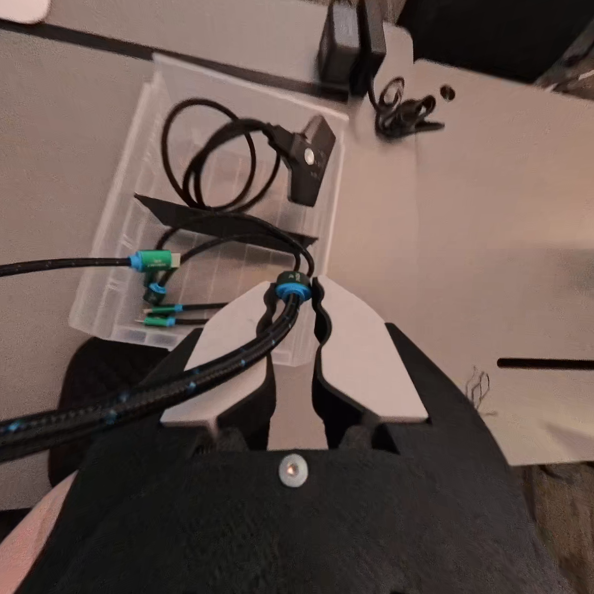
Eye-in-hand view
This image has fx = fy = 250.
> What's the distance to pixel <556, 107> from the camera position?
It's about 54.1 centimeters away.
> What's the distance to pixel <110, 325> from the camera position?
It's about 25.5 centimeters away.
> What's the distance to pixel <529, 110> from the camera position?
It's about 52.6 centimeters away.
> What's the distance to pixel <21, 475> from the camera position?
It's about 27.1 centimeters away.
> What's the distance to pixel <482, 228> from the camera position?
It's about 46.1 centimeters away.
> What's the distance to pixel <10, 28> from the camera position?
It's about 32.7 centimeters away.
